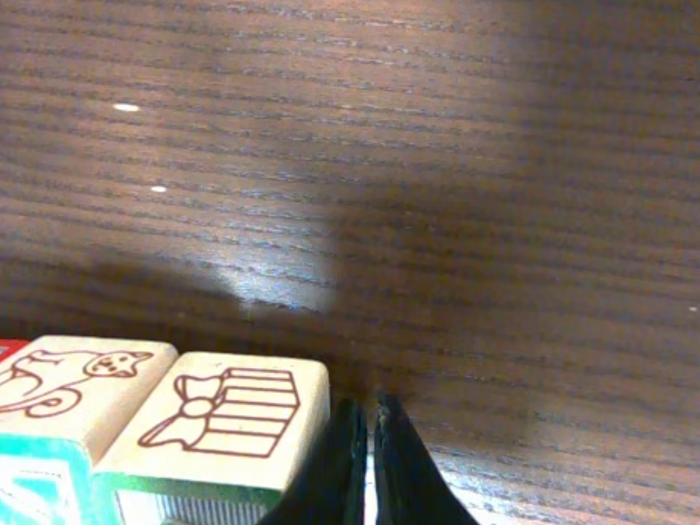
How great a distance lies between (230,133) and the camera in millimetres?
98

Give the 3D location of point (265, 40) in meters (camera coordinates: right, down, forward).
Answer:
(-0.016, -0.043, 0.095)

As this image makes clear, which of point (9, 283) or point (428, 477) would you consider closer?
point (428, 477)

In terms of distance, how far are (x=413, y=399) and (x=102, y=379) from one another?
0.194 ft

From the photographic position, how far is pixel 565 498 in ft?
0.32

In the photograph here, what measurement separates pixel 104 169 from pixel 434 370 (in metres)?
0.08

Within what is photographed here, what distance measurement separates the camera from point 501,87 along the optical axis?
9.0 centimetres

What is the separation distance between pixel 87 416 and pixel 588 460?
3.63 inches

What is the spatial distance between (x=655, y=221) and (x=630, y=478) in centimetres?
5.0

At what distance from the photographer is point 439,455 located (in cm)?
10.0

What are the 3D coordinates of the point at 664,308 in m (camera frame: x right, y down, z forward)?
(0.059, 0.008, 0.091)

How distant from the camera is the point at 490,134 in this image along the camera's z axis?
3.60 inches

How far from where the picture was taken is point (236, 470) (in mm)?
75

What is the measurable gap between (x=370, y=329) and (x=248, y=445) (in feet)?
0.11

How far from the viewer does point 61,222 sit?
0.346ft

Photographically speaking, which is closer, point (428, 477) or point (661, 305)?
point (428, 477)

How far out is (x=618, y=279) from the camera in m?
0.09

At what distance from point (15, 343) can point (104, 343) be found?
2.0cm

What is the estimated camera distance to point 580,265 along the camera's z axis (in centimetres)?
9.2

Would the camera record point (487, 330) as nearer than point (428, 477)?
No

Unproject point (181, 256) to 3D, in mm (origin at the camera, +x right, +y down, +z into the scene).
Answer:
(-35, -1, 103)
